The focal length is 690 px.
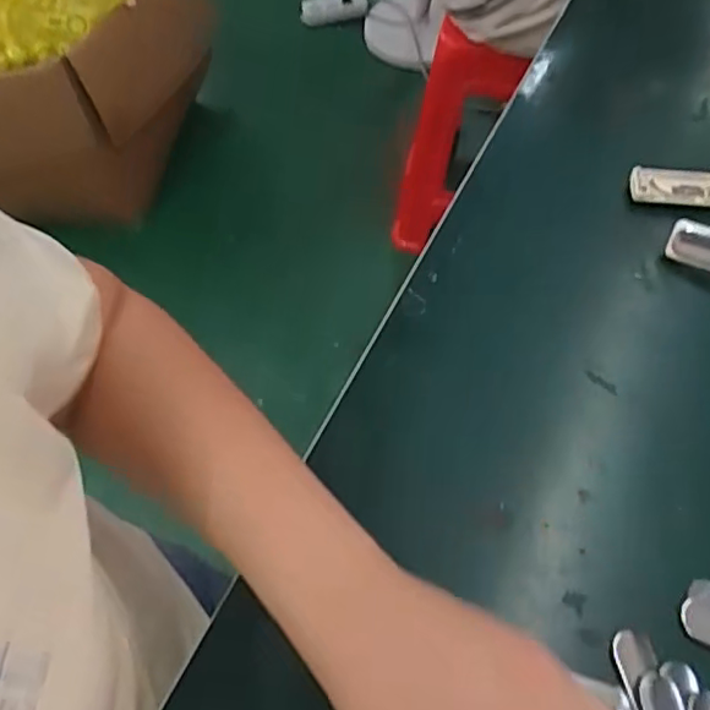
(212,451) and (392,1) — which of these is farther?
(392,1)

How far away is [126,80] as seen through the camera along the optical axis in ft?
4.812

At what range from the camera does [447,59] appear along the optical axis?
3.332 ft

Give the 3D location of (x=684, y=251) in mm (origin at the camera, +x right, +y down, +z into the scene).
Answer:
(208, -66, 434)

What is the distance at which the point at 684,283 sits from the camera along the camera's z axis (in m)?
0.434

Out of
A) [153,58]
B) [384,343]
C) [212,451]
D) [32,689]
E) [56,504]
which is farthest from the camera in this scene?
[153,58]

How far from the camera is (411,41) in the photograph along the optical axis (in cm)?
163.7

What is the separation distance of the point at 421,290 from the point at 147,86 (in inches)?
51.12

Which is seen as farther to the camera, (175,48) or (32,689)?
(175,48)

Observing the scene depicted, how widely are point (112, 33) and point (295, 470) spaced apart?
1383mm

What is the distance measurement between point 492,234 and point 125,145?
1.382 meters

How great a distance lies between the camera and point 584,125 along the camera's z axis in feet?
1.595

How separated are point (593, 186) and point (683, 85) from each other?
15.2 cm

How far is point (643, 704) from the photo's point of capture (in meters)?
0.321

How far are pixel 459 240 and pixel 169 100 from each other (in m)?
1.276

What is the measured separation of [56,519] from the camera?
23.7cm

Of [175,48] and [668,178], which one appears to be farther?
[175,48]

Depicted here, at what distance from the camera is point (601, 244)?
0.443 m

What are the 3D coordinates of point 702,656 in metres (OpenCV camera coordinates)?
(0.159, 0.137, 0.335)

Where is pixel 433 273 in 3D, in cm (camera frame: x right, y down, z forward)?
(5.1, -5.4, 44.3)

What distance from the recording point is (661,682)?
32.4 centimetres

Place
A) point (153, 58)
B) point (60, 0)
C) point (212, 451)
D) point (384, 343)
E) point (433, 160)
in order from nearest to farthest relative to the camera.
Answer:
point (212, 451), point (384, 343), point (60, 0), point (433, 160), point (153, 58)

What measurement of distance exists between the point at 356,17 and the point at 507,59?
0.815 m
